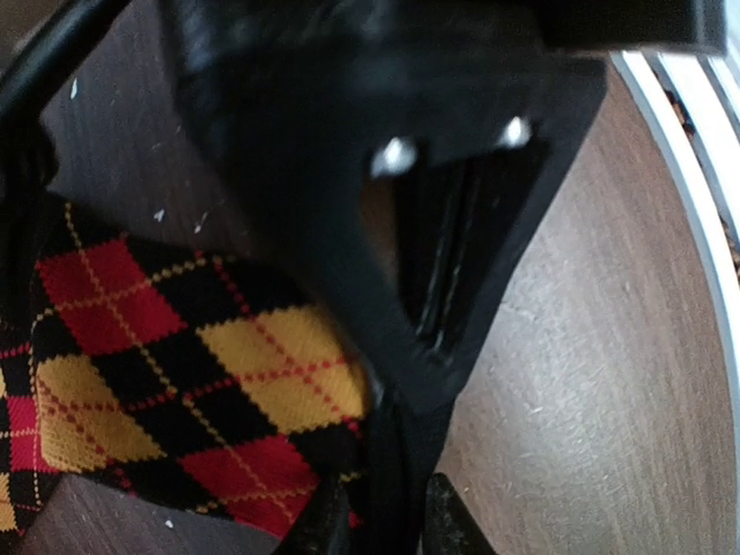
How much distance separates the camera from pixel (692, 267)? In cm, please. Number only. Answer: 9.9
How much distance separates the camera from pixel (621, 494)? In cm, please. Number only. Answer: 9.9
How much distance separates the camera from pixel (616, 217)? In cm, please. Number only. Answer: 10.0
